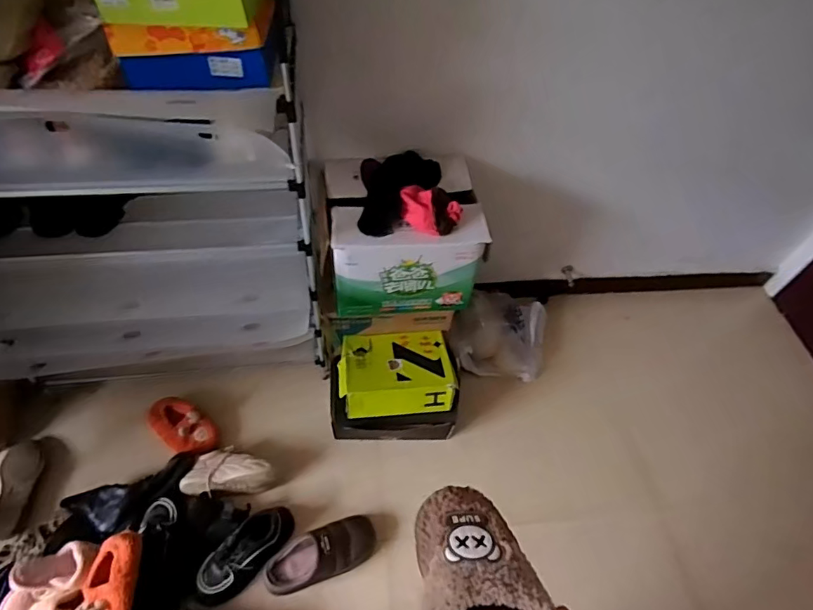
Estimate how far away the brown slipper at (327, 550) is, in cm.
127.7
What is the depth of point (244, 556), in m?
1.21
